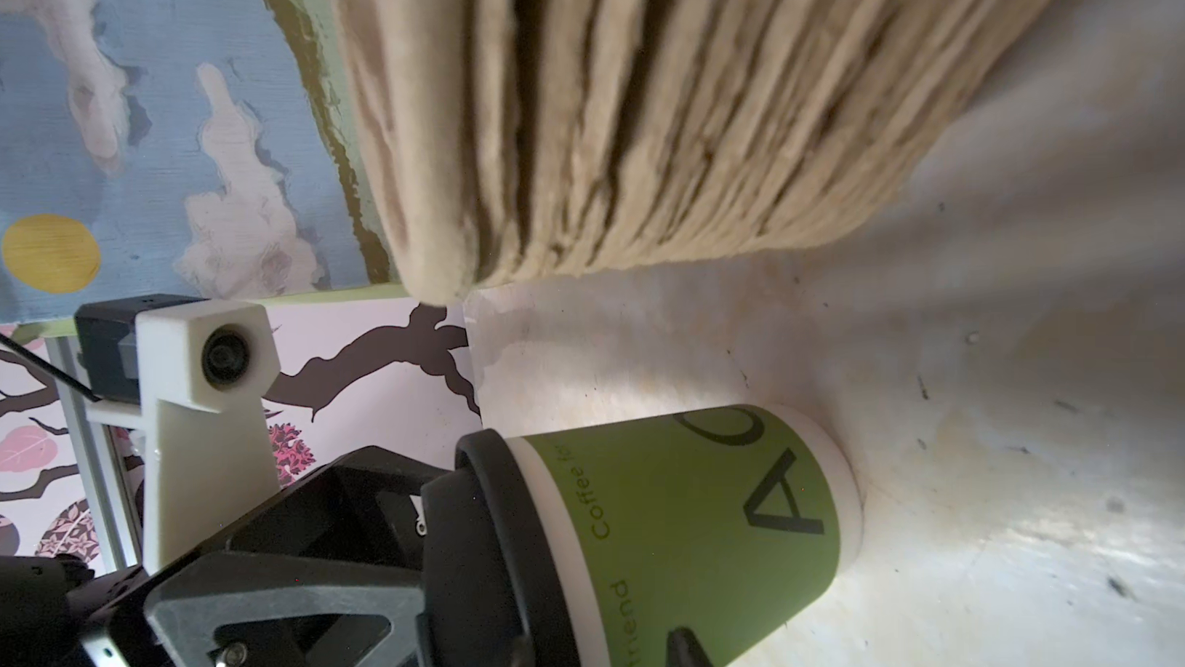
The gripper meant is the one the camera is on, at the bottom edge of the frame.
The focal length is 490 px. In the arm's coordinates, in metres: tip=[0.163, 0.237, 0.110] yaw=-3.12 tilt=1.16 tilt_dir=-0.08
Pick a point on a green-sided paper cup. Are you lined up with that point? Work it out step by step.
Green-sided paper cup: at (699, 513)
Spot straight below the gripper: (928, 517)
Offset right in the picture ≈ -0.020 m
Offset up in the picture ≈ 0.007 m
Picture right, in the arm's axes = (cos(yaw), sin(yaw)) = (cos(-3.12), sin(-3.12)) = (-1.000, -0.022)
Picture up, in the arm's axes = (-sin(yaw), cos(yaw)) = (0.022, -1.000)
Move = offset right × picture right + offset up × picture up = -0.020 × (-1.000, -0.022) + 0.007 × (0.022, -1.000) = (0.020, -0.007) m
New position = tip + move = (0.163, 0.237) + (0.020, -0.007) = (0.183, 0.230) m
Length of the move = √(0.020² + (-0.007)²) = 0.021 m
Lined up (within 0.02 m)? 0.021 ≥ 0.02, so no
